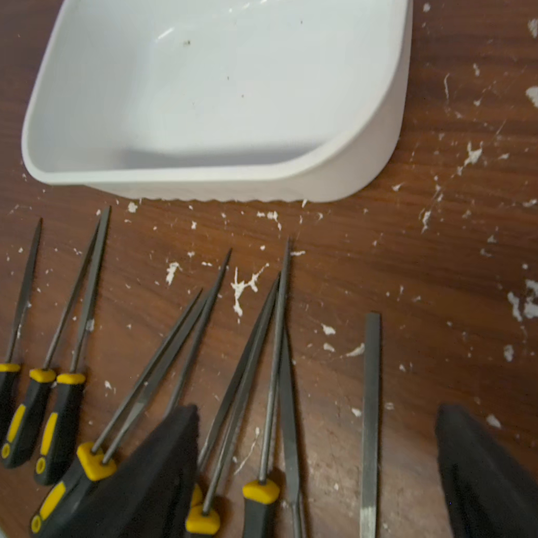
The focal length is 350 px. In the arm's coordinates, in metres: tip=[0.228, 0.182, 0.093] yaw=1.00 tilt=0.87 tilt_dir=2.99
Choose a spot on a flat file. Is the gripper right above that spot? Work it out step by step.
Flat file: pixel (372, 401)
Going straight down, the gripper lands at: (376, 395)
Gap right in the image ≈ -0.002 m
Gap up in the image ≈ -0.002 m
Image right, in the arm's axes = (cos(yaw), sin(yaw)) = (cos(1.00), sin(1.00)) = (0.540, 0.841)
Image up, in the arm's axes = (-sin(yaw), cos(yaw)) = (-0.841, 0.540)
Move = gap right × image right + gap up × image up = -0.002 × (0.540, 0.841) + (-0.002) × (-0.841, 0.540) = (0.001, -0.003) m
New position = tip + move = (0.228, 0.182) + (0.001, -0.003) = (0.229, 0.179) m
Distance to move = √(0.001² + (-0.003)²) = 0.003 m
Lined up (within 0.02 m)? 0.003 < 0.02, so yes
